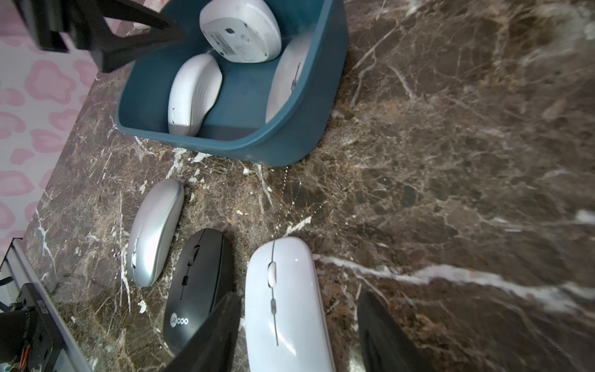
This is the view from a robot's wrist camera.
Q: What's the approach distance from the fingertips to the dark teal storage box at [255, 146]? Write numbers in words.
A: Six centimetres
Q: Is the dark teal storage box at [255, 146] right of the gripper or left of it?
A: Left
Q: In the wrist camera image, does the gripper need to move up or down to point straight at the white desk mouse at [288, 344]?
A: Down
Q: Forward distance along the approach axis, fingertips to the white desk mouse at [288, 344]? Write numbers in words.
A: One centimetre
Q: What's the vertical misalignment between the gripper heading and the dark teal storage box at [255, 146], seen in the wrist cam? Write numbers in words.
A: Up by five centimetres
